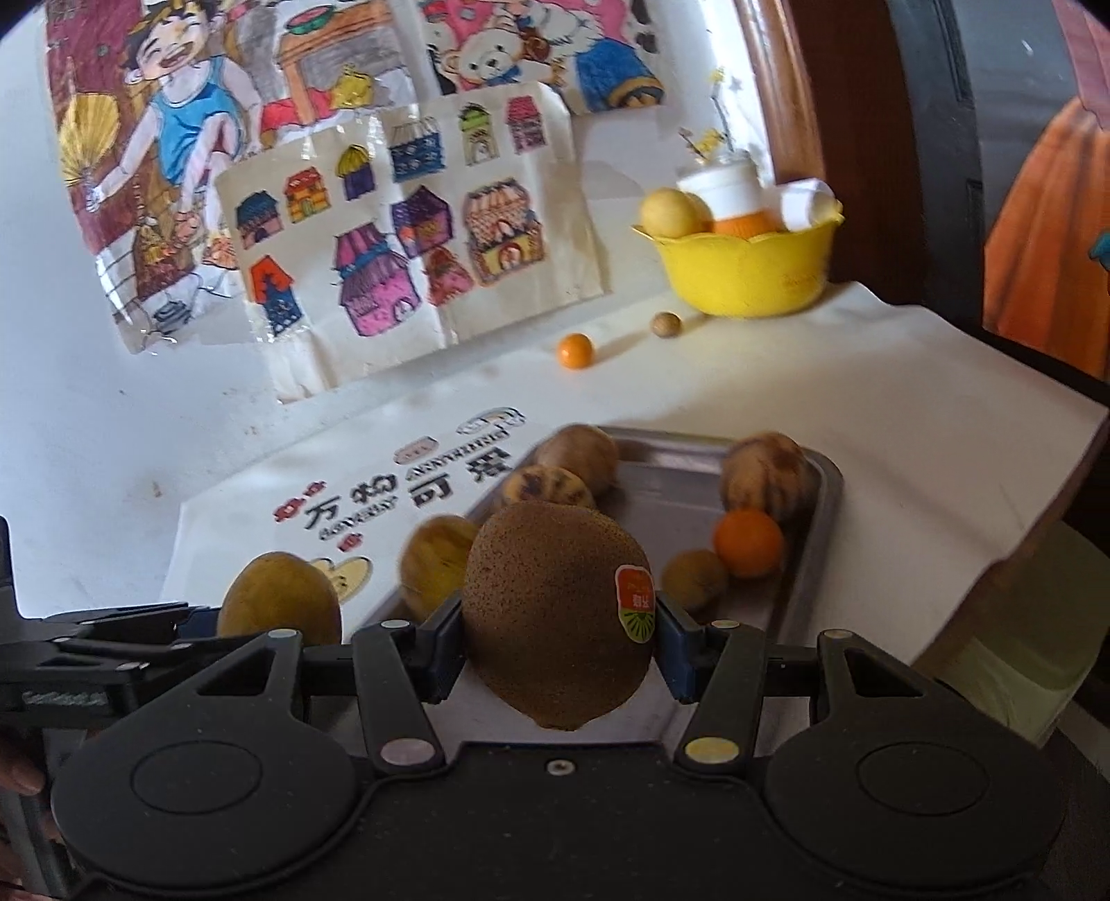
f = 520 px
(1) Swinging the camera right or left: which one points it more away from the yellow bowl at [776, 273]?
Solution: left
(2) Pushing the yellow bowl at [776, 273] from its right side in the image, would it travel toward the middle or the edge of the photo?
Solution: the middle
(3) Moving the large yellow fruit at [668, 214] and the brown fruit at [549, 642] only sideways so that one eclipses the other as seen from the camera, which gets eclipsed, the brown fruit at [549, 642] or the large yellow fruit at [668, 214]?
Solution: the large yellow fruit
